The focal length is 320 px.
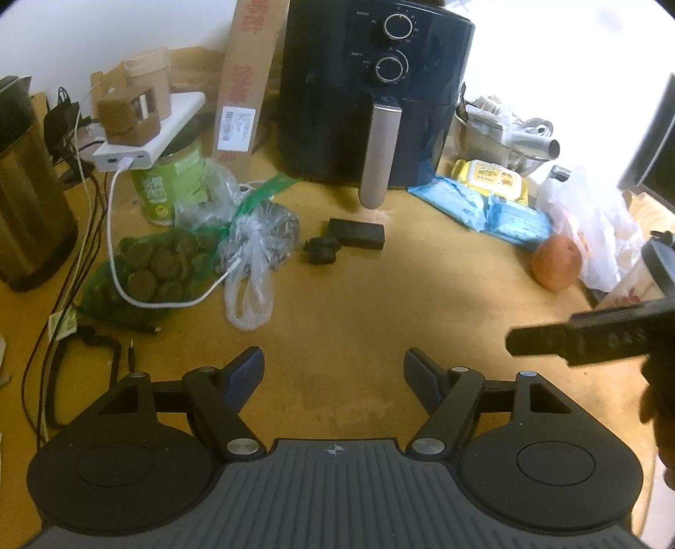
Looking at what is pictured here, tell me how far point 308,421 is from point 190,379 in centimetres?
17.9

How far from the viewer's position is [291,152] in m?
0.416

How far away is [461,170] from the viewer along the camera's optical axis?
48.5cm

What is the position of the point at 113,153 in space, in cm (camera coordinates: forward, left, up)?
(22.9, 21.3, 12.3)

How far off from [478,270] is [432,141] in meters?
0.194

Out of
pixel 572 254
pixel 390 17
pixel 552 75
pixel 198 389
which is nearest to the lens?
pixel 198 389

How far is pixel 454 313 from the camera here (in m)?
0.334

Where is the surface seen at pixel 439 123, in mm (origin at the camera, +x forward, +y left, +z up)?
(379, -147, 220)

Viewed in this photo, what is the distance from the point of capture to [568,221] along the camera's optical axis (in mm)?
395

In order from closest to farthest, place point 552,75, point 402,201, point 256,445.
point 256,445 < point 402,201 < point 552,75

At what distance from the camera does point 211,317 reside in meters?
0.293

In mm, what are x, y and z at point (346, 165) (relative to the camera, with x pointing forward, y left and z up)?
(415, -17, 162)

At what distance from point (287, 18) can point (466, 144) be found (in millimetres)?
378

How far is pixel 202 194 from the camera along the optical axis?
14.16 inches

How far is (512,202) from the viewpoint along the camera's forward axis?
1.379 ft

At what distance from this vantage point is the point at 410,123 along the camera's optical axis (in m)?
0.364

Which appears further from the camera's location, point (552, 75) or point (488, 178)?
point (552, 75)

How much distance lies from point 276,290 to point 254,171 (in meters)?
0.231

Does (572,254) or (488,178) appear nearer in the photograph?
(572,254)

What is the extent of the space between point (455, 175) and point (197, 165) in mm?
411

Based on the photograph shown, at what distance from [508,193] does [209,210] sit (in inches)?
17.93

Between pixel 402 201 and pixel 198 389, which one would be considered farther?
pixel 402 201

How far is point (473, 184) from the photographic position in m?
0.468
